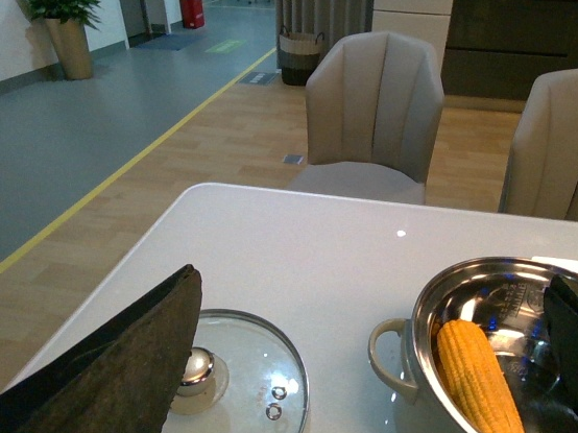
- offset fingertips→the corn at column 479, row 380, gripper frame, all three axes
- Seen from the gripper's frame, the fingertips reach the corn at column 479, row 380 by moving 0.118 meters right, 0.247 meters down and 0.153 meters forward.
- Do you know how far the fingertips are from the pot at column 417, row 399?
- Measured from the fingertips, the pot at column 417, row 399 is 0.286 meters away.
